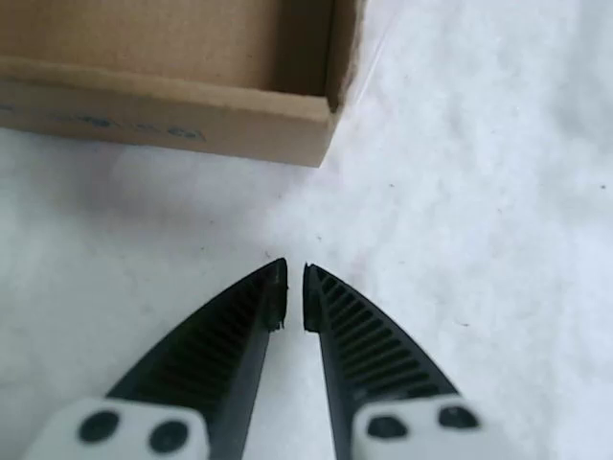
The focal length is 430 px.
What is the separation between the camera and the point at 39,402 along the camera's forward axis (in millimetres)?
156

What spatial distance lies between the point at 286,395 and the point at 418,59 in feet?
0.449

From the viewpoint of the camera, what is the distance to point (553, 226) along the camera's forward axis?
17.0 cm

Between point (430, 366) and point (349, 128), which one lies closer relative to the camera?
point (430, 366)

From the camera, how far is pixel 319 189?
165mm

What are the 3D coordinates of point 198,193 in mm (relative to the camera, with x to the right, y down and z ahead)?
(-45, -14, 164)

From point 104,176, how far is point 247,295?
8.3 cm

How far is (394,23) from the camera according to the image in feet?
0.560

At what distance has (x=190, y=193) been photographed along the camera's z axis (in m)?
0.164

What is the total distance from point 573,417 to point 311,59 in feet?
0.551

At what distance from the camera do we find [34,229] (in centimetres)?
16.2

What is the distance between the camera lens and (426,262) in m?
0.167

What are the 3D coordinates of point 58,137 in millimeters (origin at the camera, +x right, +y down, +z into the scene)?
(-98, -35, 165)

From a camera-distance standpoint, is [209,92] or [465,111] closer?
[209,92]

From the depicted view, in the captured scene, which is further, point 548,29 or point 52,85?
point 548,29

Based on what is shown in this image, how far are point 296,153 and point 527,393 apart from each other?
0.407ft

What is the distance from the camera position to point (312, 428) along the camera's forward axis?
0.517 ft

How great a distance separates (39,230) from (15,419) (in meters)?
0.069

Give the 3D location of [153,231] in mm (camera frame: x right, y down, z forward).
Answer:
(-61, 0, 163)

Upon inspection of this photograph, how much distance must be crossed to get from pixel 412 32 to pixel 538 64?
0.170 feet

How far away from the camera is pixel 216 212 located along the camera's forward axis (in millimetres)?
164
